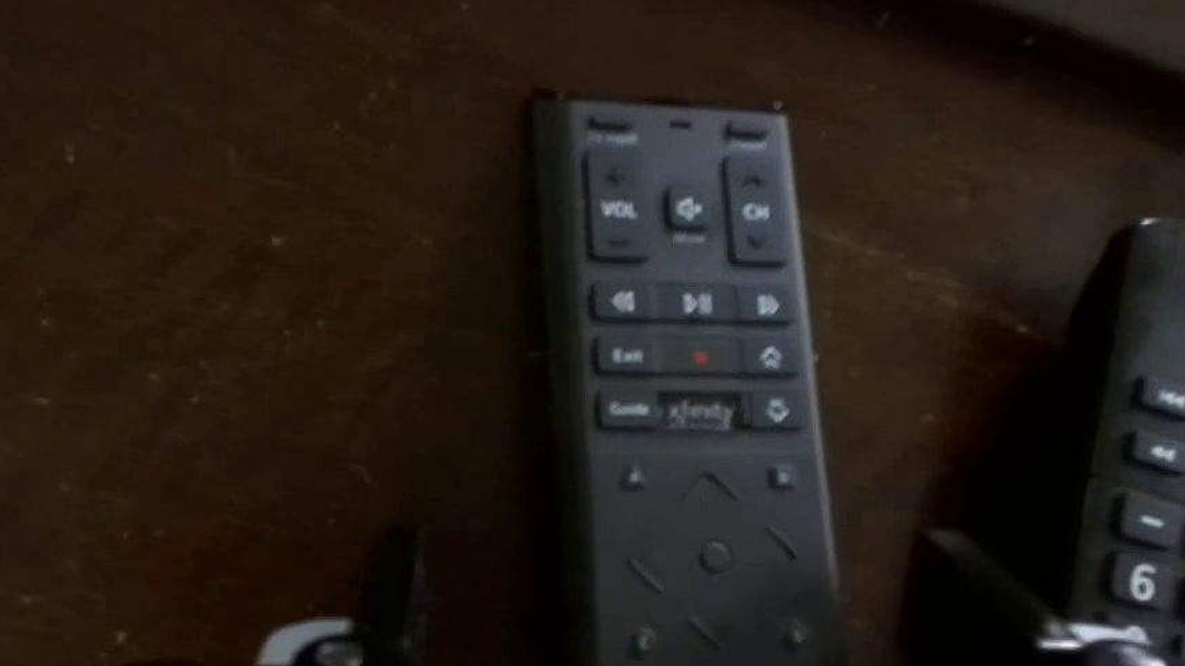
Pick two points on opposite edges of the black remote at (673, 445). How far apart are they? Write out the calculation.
Actual span ≈ 4.4 cm
Endpoints: (557, 456), (820, 433)
Span in the image = √((820 − 557)² + (456 − 433)²) = 264 px
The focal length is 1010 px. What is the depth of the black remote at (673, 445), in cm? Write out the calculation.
Depth = focal length × actual span / span in the image = 1010 × 4.4 / 264 = 16.8 cm
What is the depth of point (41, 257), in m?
0.168
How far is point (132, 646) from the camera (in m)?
0.164
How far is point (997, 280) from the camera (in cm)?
20.0
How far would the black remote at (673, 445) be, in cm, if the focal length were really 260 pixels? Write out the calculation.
Depth = focal length × actual span / span in the image = 260 × 4.4 / 264 = 4.3 cm
